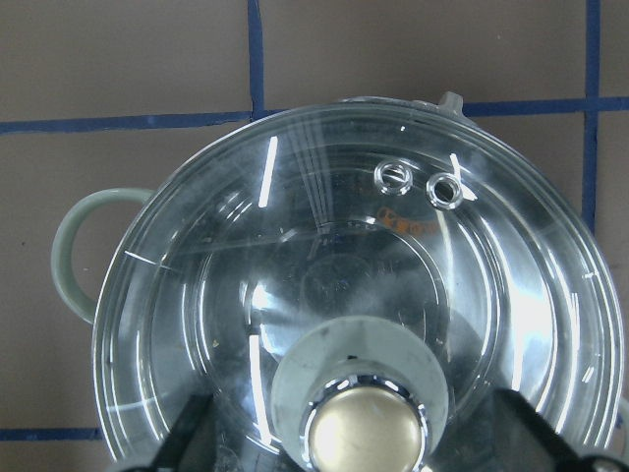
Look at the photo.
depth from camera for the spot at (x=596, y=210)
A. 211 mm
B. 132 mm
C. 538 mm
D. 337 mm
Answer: D
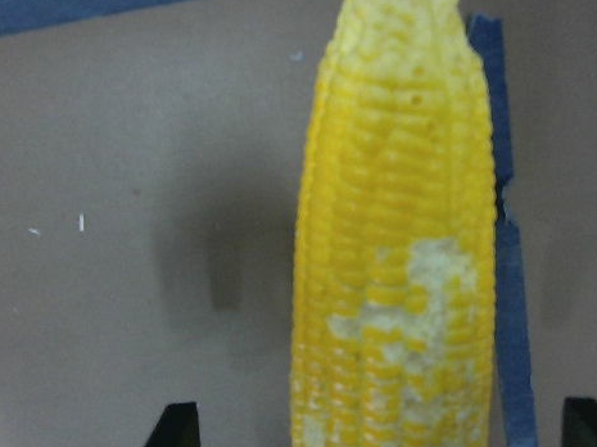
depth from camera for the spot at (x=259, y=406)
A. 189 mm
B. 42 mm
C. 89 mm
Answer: A
